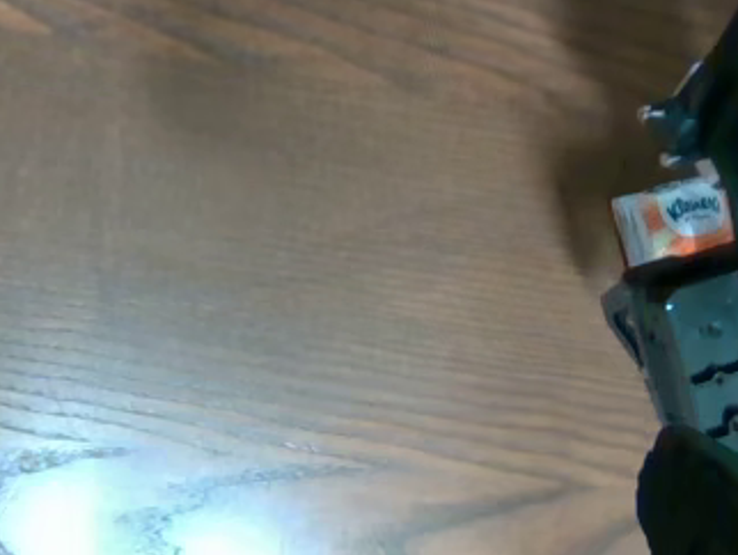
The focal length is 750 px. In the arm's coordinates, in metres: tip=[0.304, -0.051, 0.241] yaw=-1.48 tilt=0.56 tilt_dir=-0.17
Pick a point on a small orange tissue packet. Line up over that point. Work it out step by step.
Small orange tissue packet: at (672, 221)
Spot straight below the gripper: (193, 321)
Error right in the image ~ 0.218 m
Error up in the image ~ 0.047 m
Image right, in the arm's axes = (cos(yaw), sin(yaw)) = (cos(-1.48), sin(-1.48)) = (0.091, -0.996)
Image up, in the arm's axes = (-sin(yaw), cos(yaw)) = (0.996, 0.091)
Move = error right * image right + error up * image up = 0.218 * (0.091, -0.996) + 0.047 * (0.996, 0.091) = (0.067, -0.213) m
Target = tip + move = (0.304, -0.051) + (0.067, -0.213) = (0.371, -0.264) m
Distance to move = sqrt(0.067**2 + (-0.213)**2) = 0.223 m
Lined up before moving (within 0.02 m)? 0.223 >= 0.02, so no
